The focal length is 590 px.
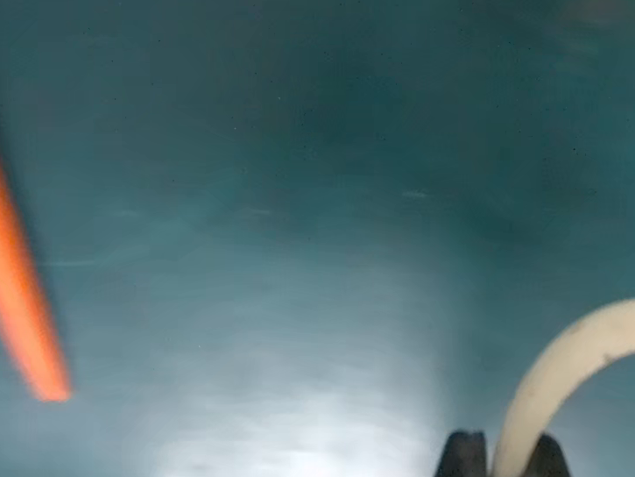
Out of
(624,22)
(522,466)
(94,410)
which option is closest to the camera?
(522,466)

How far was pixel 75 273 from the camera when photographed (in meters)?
0.149

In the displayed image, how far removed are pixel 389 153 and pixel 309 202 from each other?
0.021 m

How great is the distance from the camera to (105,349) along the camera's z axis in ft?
0.500

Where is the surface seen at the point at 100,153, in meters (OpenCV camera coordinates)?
(-0.042, -0.018, 0.142)

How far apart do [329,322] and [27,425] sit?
64 millimetres

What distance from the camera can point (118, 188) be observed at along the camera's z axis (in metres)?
0.144

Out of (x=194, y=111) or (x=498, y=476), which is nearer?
(x=498, y=476)

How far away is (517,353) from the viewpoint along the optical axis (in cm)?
15.1

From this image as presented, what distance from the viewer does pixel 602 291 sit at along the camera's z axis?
0.481 ft

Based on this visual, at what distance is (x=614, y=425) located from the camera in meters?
0.156

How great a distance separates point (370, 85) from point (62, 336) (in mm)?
81

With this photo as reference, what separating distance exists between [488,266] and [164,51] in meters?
0.086

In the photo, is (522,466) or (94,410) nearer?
(522,466)

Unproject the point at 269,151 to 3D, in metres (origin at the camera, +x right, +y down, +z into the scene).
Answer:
(-0.009, -0.019, 0.140)

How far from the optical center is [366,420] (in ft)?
0.510

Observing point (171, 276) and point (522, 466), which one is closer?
point (522, 466)

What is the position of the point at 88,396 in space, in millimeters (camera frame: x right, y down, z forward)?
(-45, 30, 155)

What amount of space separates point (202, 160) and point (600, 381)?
113 millimetres

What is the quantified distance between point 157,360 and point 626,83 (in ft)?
0.413

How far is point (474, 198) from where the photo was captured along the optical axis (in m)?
0.142

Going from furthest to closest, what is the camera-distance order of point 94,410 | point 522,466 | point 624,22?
point 94,410 > point 624,22 > point 522,466

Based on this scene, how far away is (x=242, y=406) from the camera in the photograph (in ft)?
0.507
